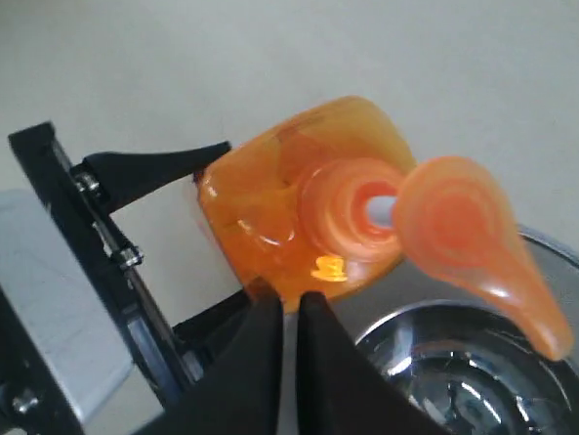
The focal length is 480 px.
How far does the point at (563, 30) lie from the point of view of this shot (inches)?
16.2in.
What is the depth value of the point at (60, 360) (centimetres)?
14.2cm.
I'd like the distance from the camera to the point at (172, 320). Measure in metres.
0.380m.
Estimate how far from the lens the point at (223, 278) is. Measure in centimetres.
38.5cm.
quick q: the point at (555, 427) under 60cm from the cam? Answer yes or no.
Yes.
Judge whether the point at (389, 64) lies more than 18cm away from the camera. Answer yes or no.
Yes.
